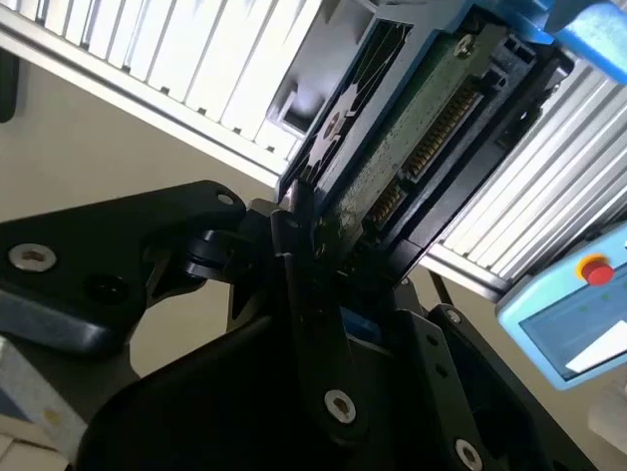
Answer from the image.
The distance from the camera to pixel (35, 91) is 46 inches.
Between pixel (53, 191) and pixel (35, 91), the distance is 13 inches.
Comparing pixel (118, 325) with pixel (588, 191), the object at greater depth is pixel (588, 191).
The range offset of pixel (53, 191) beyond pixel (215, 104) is 38 inches.
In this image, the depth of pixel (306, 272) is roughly 4 inches.
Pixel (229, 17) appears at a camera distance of 14 inches.
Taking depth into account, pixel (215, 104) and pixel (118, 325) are 15 inches apart.
